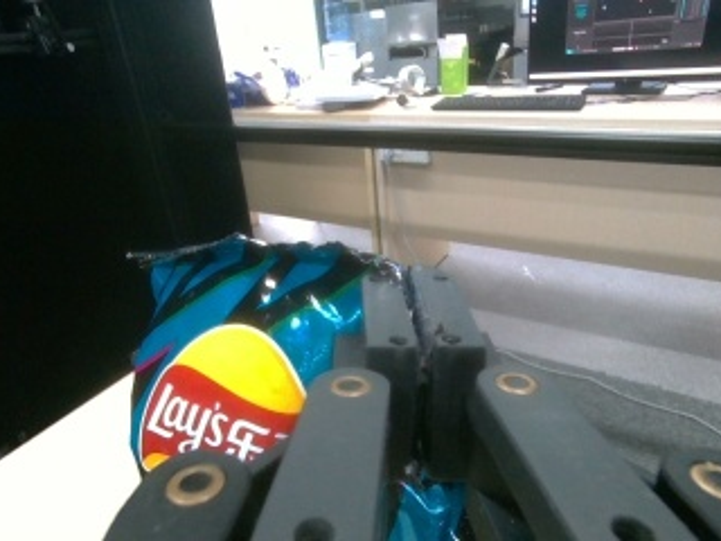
Input: I want the one farther from the camera, pixel 665,440 or the bag at pixel 242,373. Reply in plain English.
Output: Looks like pixel 665,440.
Input: Work out which of pixel 309,213 and pixel 3,226 is closer to the camera. Reply in plain English.
Output: Pretty sure it's pixel 3,226.
Input: Compute the depth of pixel 465,341 in camera coordinates. Reply in plain English.
Output: I'd estimate 0.08 metres.
Input: Tell me the distance from the viewpoint to pixel 638,57. Reply in plain English.
Output: It's 1.44 metres away.
Input: Can you tell how far pixel 645,397 is from the camera? Reply in plain English.
Output: 1.37 metres.
